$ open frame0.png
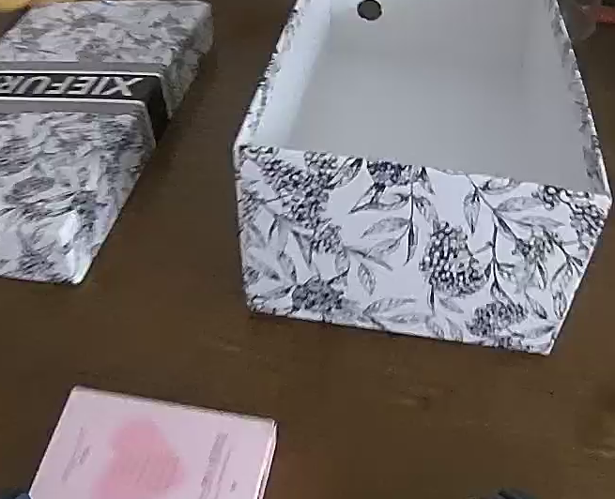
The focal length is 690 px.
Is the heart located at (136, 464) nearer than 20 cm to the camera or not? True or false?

False

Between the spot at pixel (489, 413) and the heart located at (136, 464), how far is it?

They're about 15.8 cm apart.

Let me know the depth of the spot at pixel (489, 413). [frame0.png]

Depth: 30.6 cm.

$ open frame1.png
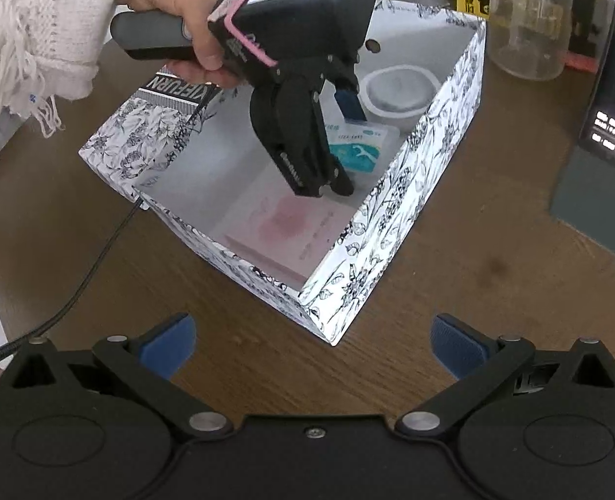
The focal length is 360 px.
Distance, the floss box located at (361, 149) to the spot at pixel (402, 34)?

About 13.0 cm apart.

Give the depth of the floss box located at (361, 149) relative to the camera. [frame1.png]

About 29.3 cm.

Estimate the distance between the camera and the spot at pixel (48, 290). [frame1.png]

The spot at pixel (48, 290) sits about 34.4 cm away.

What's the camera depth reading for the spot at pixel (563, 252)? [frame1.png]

Somewhere near 23.2 cm.

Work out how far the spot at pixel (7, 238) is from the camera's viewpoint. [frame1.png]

It's roughly 42.2 cm from the lens.

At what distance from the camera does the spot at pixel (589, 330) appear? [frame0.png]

Maybe 34.1 cm.

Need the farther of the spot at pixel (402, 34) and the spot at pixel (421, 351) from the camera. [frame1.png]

The spot at pixel (402, 34), I'd say.

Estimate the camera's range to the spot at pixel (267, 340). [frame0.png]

Its depth is about 33.5 cm.

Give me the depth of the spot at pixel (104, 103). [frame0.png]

42.3 cm from the camera.

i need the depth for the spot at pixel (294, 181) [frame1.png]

About 21.6 cm.

